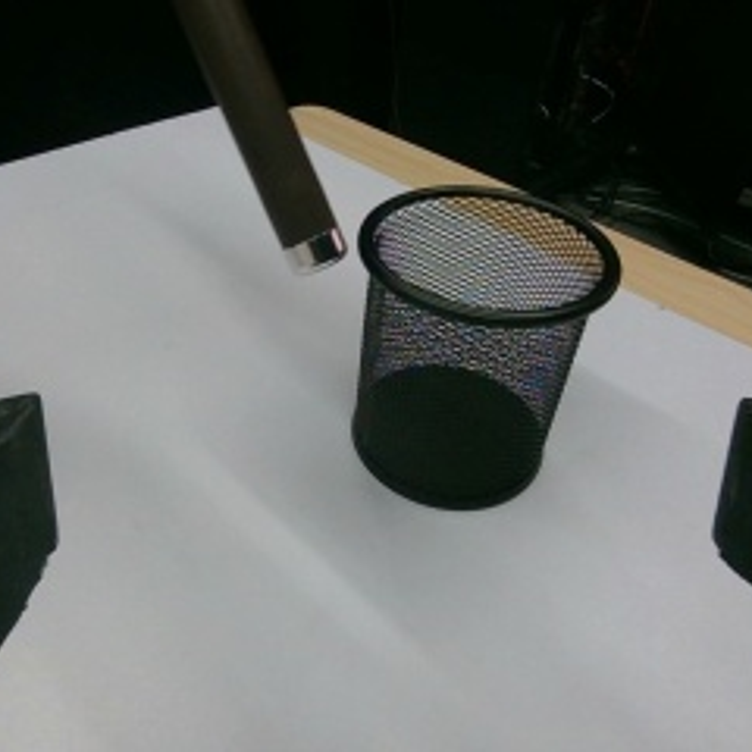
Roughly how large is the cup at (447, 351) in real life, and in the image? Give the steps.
True size ≈ 12.6 cm
Edges: (390, 487), (516, 193)
Size in pixels = √((516 − 390)² + (487 − 193)²) = 320 px
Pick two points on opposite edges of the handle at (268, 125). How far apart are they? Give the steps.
True size ≈ 1.6 cm
Edges: (236, 140), (288, 117)
Size in pixels = √((288 − 236)² + (140 − 117)²) = 57 px
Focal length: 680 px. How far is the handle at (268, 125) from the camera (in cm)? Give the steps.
Distance = focal length × true size / size in pixels = 680 × 1.6 / 57 = 19.1 cm
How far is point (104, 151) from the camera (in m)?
0.51
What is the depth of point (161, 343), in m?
0.35
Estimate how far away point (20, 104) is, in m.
0.81
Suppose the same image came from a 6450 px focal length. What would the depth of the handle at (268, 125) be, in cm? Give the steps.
Distance = focal length × true size / size in pixels = 6450 × 1.6 / 57 = 181.1 cm
